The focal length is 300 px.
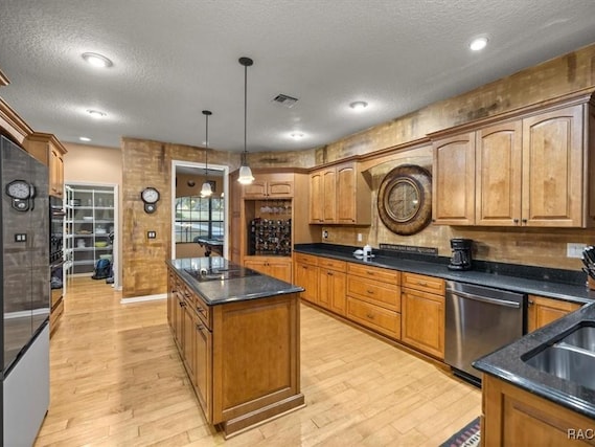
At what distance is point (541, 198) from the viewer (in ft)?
7.80

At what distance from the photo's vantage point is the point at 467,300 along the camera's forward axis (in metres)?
2.58

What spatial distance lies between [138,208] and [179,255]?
332 centimetres

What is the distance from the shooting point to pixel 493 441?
3.23 ft

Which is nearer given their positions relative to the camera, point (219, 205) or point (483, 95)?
point (483, 95)

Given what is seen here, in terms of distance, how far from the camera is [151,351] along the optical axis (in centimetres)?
333

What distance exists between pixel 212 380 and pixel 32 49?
301 cm

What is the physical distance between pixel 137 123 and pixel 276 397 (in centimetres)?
417

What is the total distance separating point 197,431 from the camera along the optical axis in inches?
81.3

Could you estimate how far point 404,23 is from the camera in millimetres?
2122

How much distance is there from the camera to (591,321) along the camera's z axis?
58.7 inches

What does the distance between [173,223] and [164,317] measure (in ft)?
6.11

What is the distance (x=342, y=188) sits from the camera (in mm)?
4657

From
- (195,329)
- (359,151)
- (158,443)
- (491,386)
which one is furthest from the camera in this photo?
(359,151)

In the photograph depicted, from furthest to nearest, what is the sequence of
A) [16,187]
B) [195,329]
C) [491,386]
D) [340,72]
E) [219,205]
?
[219,205] → [340,72] → [195,329] → [16,187] → [491,386]

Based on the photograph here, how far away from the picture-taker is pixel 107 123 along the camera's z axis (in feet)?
14.9

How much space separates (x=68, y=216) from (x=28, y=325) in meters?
5.98

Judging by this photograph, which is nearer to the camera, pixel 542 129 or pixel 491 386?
pixel 491 386

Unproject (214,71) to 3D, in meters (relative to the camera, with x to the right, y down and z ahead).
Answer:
(-0.78, -1.43, 2.88)

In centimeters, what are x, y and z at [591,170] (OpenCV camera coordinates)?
(224, -41, 220)

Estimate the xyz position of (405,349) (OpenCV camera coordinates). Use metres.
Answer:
(1.19, 1.38, 3.25)

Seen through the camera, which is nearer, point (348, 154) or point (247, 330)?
point (247, 330)

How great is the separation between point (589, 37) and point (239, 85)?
2980 mm
